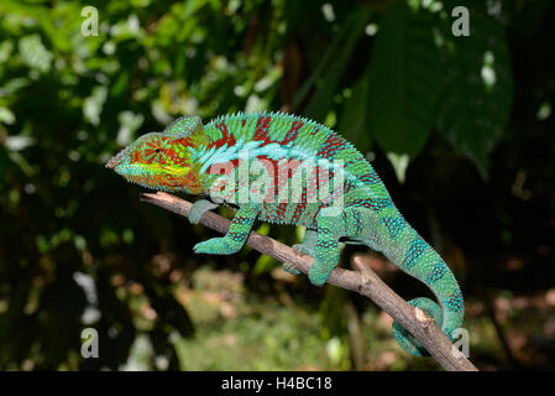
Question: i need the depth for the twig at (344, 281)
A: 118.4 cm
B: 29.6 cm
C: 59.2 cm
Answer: C

